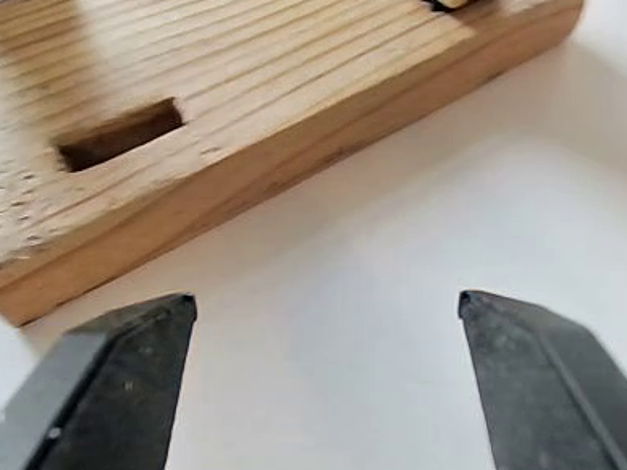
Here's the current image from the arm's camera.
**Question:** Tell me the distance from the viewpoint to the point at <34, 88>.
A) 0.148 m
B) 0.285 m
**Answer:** A

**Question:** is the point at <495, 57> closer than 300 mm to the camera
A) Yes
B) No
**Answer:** A

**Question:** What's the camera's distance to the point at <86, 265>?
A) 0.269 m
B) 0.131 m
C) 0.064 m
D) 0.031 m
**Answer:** B

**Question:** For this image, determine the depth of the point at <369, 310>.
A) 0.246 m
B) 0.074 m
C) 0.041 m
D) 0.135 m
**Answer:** D

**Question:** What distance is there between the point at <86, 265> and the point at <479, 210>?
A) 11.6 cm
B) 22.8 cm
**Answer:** A

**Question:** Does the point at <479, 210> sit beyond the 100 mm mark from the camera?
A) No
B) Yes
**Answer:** B

